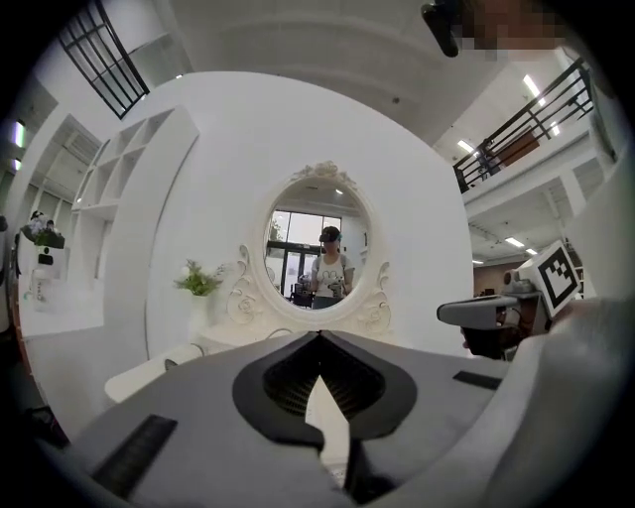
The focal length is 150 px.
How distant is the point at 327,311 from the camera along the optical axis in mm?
556

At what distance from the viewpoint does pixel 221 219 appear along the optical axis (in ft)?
1.943

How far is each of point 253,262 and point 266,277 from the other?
0.250 feet

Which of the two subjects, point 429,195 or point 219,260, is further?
point 429,195

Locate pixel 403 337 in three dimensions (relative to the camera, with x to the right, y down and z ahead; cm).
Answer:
(38.1, 37.6, 56.5)

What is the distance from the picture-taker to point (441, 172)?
0.839 m

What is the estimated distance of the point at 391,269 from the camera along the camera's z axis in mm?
621

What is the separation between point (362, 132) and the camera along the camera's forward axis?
799mm

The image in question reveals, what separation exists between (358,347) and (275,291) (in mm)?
521

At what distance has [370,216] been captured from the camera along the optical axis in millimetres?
641

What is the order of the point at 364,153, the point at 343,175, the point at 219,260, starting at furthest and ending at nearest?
1. the point at 364,153
2. the point at 343,175
3. the point at 219,260

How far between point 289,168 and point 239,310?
0.676 metres

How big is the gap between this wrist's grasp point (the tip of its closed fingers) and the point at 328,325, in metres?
0.489

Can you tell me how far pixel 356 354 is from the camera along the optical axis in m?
0.065

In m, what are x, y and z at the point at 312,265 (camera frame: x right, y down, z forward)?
(-0.026, 0.049, 0.641)

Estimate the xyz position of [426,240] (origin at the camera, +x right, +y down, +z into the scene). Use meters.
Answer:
(0.565, -0.070, 0.682)

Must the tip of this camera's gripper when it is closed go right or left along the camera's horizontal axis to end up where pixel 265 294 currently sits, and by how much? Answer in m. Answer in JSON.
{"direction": "left", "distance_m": 0.204}

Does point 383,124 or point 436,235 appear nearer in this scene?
point 436,235

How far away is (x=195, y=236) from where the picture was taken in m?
0.566

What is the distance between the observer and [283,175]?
2.172 feet

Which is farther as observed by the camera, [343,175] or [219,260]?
[343,175]

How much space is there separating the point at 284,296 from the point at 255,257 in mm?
193

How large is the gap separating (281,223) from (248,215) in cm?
14.8

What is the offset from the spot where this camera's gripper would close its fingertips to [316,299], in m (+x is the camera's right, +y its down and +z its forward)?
(-0.016, 0.135, 0.499)

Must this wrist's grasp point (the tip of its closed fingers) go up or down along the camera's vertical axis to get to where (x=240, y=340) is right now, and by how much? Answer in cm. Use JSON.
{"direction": "down", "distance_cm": 21.7}

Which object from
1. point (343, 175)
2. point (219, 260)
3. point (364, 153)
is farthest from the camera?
point (364, 153)

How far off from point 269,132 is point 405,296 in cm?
114.1
